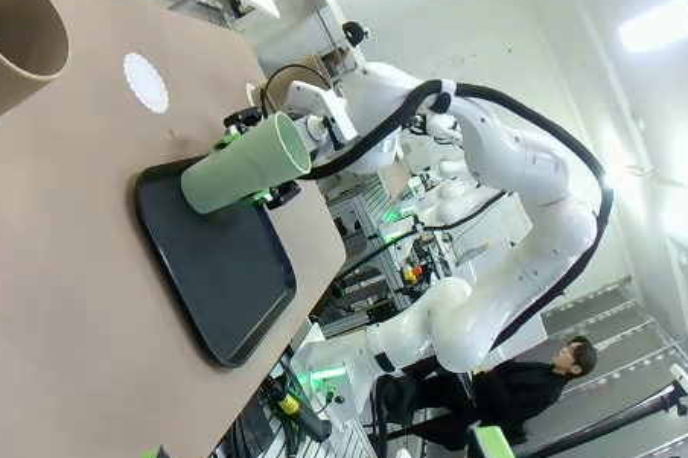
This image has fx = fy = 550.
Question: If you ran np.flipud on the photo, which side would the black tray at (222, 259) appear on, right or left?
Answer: left

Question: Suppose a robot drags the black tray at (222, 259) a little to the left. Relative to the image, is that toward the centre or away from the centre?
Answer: away from the centre

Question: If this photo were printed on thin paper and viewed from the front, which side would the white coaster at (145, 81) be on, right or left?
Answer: left

